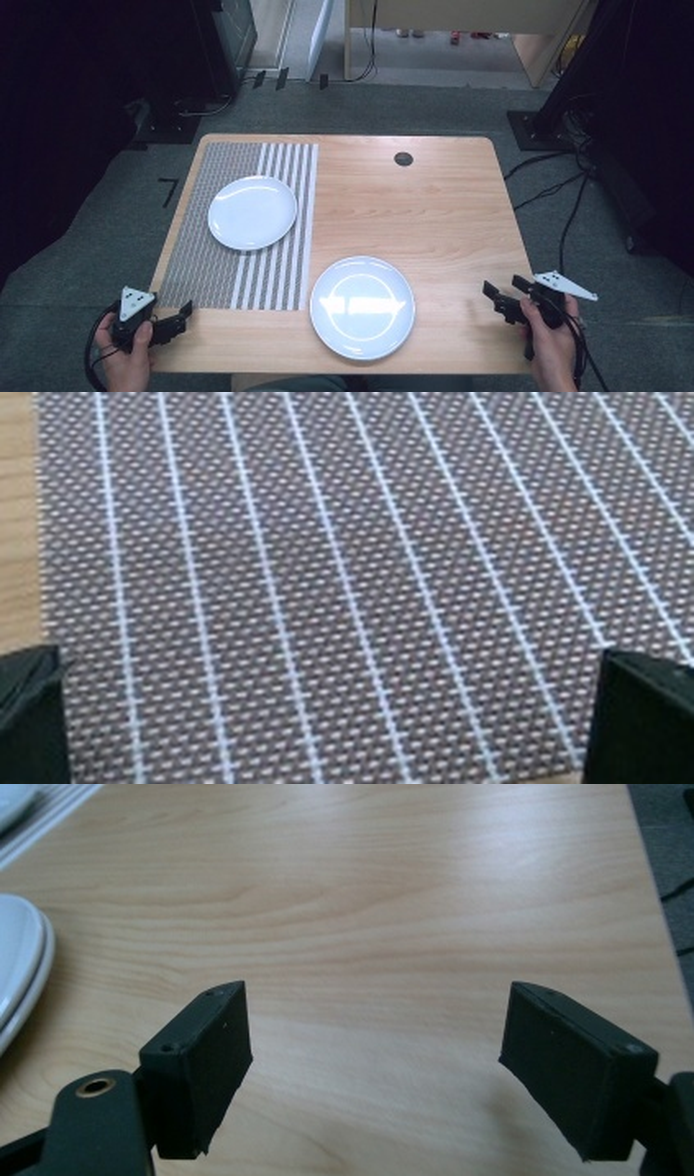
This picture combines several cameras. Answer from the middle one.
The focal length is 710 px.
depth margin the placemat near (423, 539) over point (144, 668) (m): 0.021
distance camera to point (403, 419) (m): 0.148
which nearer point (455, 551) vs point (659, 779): point (659, 779)
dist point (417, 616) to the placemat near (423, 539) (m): 0.017
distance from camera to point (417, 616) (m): 0.120
